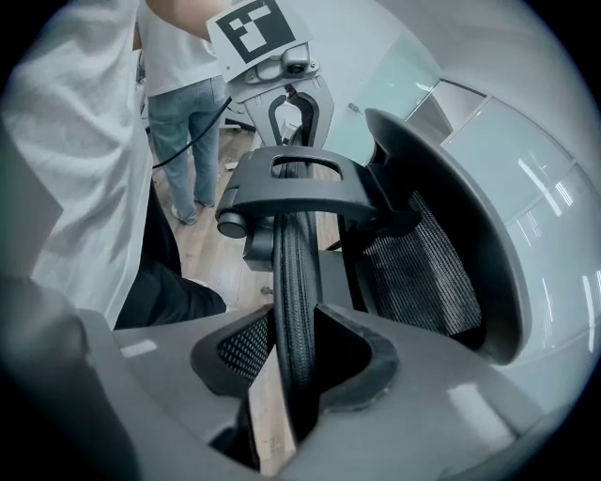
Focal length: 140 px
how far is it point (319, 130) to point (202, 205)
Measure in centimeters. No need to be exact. Taking depth into account, point (319, 130) and point (202, 205) are 132 centimeters apart.
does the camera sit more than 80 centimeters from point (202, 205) yes
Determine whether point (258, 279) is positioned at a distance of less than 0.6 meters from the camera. no
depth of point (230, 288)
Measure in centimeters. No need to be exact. Seen from the camera, point (230, 288) lies at a depth of 92 centimeters.
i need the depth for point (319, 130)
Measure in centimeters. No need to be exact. Point (319, 130) lies at roughly 15 centimeters from the camera.
